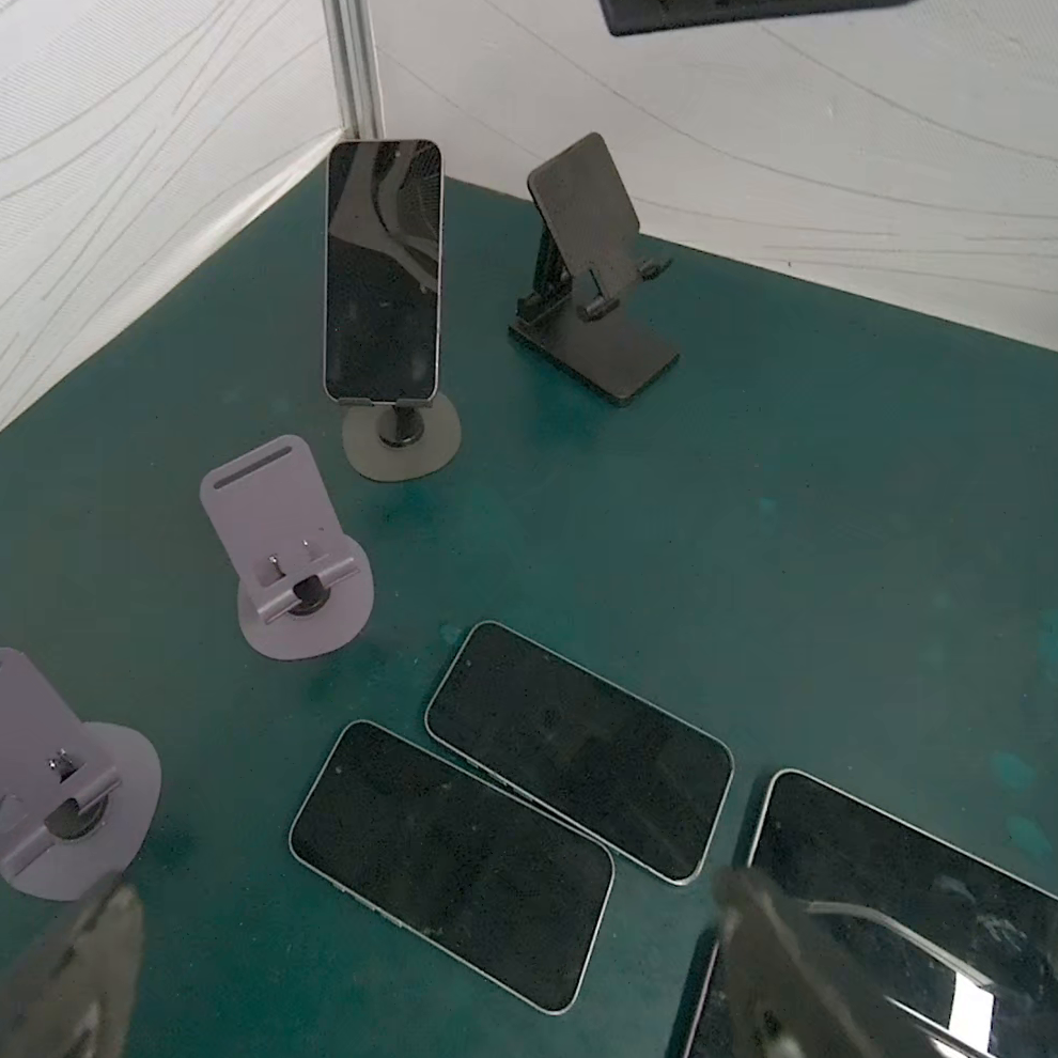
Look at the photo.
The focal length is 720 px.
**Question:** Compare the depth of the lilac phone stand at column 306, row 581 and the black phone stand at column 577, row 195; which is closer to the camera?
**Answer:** lilac phone stand

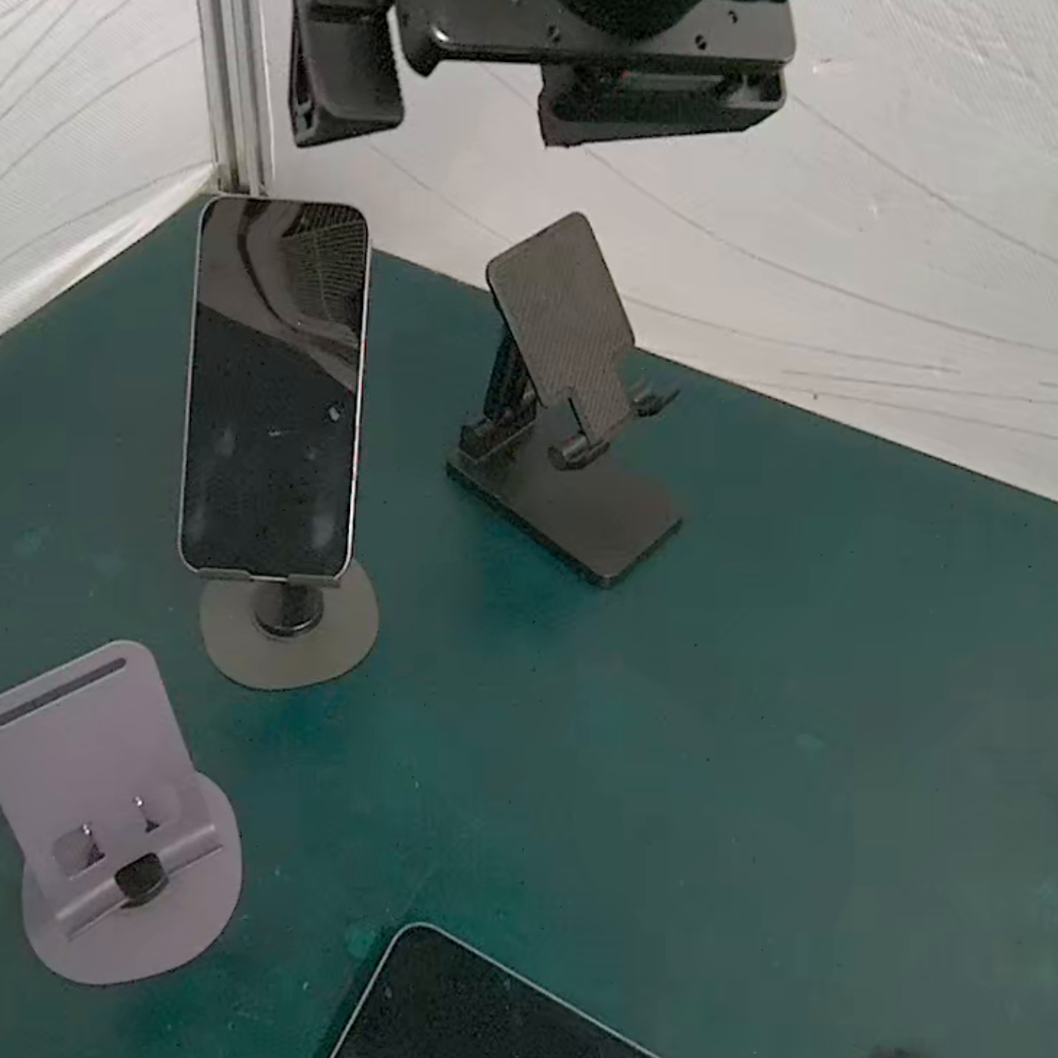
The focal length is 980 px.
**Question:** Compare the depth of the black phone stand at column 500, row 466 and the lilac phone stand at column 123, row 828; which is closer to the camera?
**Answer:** lilac phone stand

